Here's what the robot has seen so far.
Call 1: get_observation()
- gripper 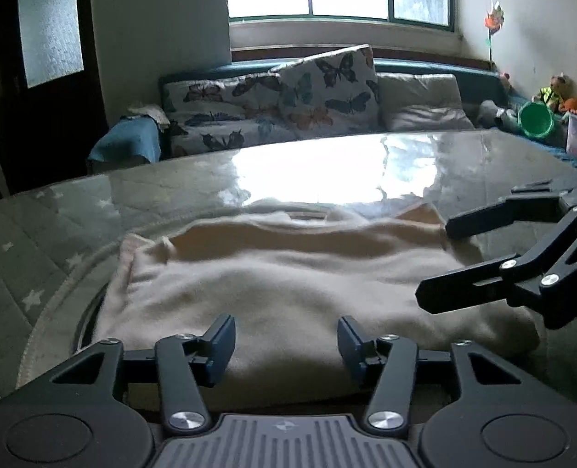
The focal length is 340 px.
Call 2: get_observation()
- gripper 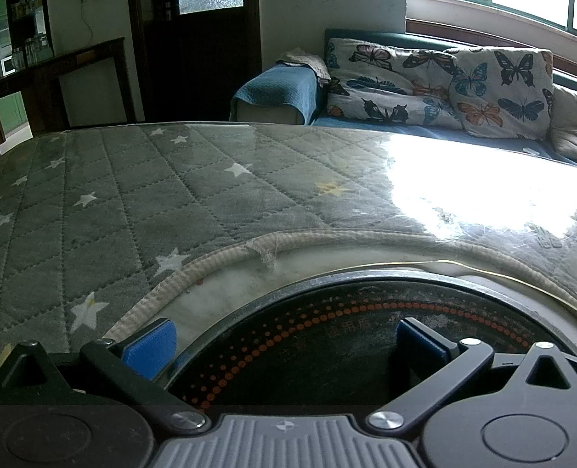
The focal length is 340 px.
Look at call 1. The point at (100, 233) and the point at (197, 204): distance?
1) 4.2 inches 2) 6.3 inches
1)
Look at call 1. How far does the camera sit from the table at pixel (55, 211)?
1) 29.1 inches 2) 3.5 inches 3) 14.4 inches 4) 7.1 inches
3)
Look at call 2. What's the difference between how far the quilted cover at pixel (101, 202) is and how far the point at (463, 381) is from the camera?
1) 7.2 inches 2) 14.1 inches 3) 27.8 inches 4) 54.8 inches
1)
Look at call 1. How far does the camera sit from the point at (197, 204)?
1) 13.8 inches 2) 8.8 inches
1)
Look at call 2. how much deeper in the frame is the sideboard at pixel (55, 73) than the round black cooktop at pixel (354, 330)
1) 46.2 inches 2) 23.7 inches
1)
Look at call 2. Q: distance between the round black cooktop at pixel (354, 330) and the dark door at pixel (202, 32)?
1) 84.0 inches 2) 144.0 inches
1)
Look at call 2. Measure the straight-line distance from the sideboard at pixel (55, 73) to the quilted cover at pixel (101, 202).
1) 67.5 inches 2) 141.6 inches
1)
